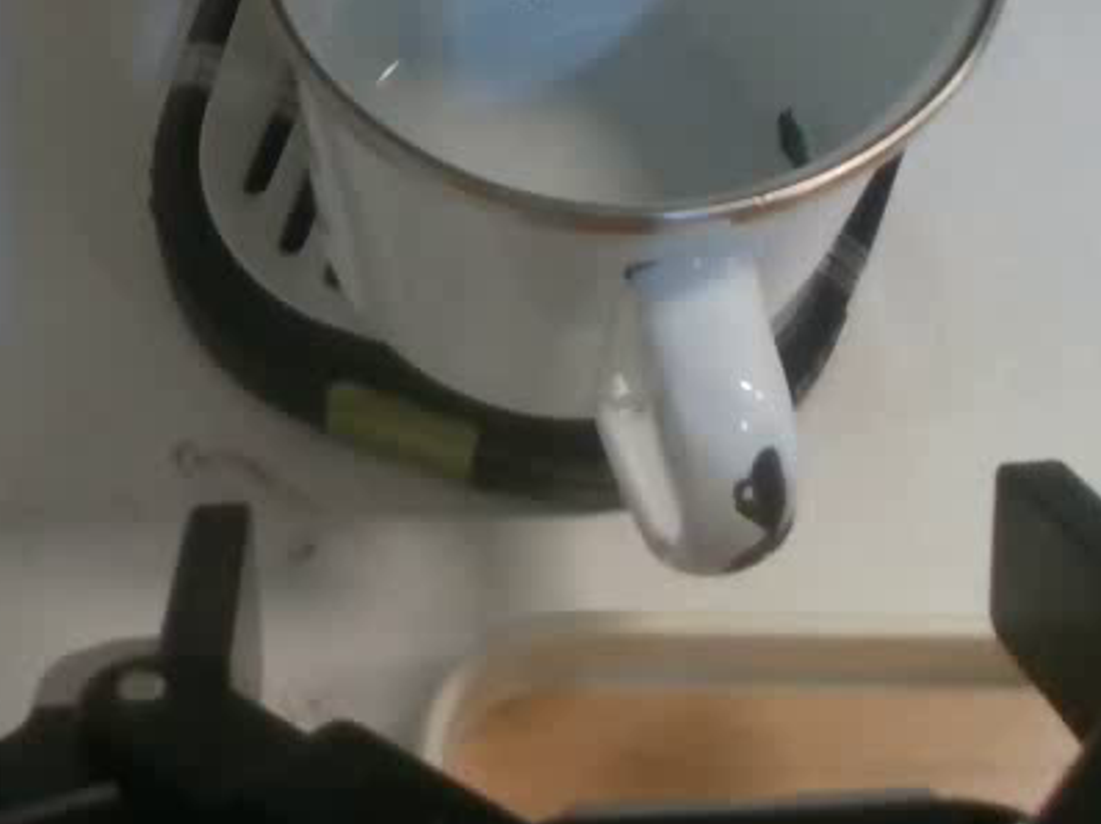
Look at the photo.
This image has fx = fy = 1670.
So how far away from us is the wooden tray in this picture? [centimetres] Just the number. 24.9
